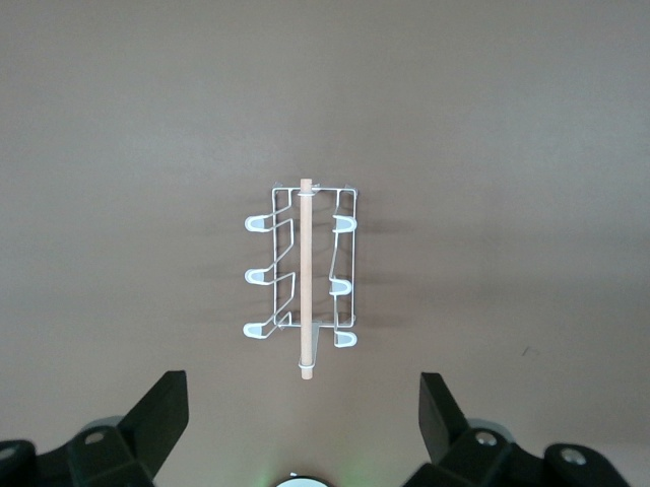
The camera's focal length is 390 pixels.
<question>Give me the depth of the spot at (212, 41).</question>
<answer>The depth is 60.0 centimeters.</answer>
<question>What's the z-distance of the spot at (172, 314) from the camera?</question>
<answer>It's about 67.5 centimeters away.</answer>
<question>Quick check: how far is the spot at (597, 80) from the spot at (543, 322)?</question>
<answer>Looks like 38.7 centimeters.</answer>
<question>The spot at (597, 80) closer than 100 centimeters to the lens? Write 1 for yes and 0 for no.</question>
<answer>1</answer>
